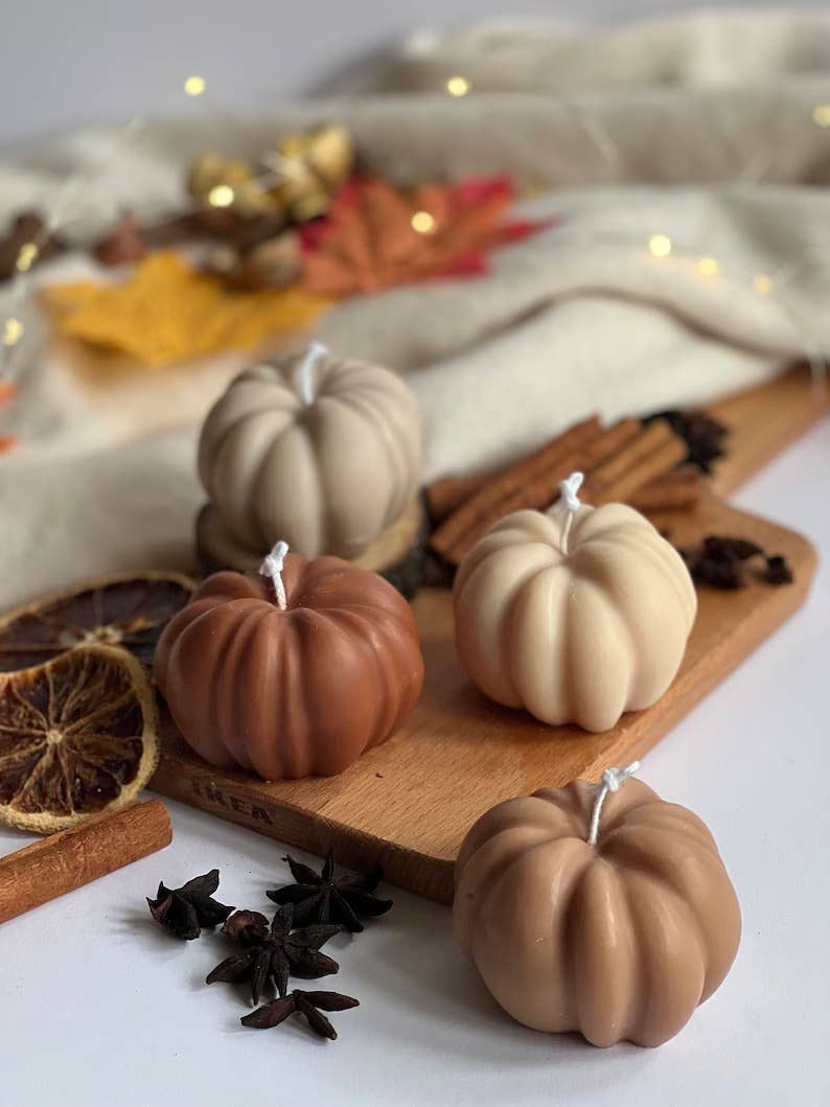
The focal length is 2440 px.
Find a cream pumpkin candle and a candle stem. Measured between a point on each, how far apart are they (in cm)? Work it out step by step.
Cream pumpkin candle: at (597, 911), depth ~ 47.7 cm
Candle stem: at (569, 505), depth ~ 56.4 cm
Offset across the image ~ 8.1 cm
Depth offset = 56.4 - 47.7 = 8.7 cm
Total distance = sqrt(offset across the image**2 + depth offset**2) = sqrt(8.1**2 + 8.7**2) = 11.9 cm
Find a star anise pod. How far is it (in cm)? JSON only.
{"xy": [275, 951], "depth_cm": 50.7}
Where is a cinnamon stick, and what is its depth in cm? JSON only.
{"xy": [547, 483], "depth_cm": 65.2}
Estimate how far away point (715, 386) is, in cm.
73.2
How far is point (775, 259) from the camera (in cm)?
76.3
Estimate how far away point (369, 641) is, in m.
0.547
